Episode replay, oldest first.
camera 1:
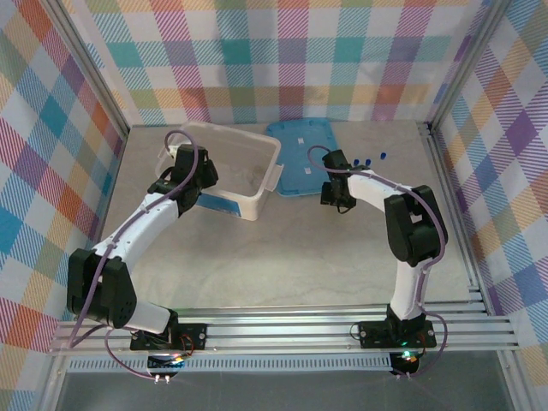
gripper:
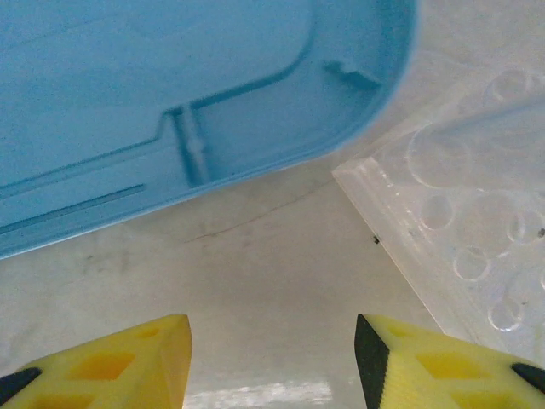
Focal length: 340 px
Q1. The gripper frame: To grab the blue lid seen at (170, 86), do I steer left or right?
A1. Left

